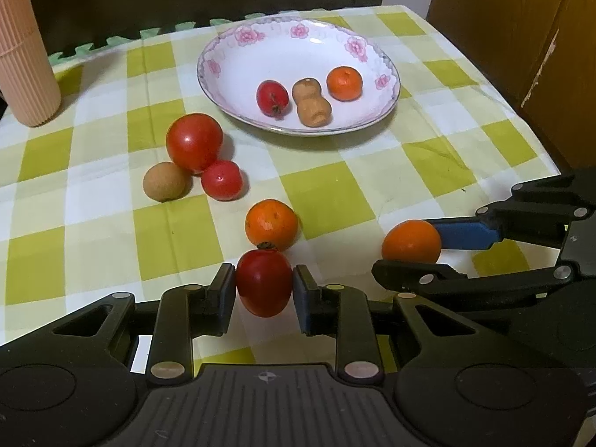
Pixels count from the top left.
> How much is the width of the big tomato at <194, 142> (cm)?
4.2 cm
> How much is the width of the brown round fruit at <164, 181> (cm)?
3.0 cm
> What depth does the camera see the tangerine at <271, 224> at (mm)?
198 mm
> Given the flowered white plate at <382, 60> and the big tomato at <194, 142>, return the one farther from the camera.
the flowered white plate
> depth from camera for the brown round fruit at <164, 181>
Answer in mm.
217 mm
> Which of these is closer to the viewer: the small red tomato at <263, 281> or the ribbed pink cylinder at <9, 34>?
the small red tomato
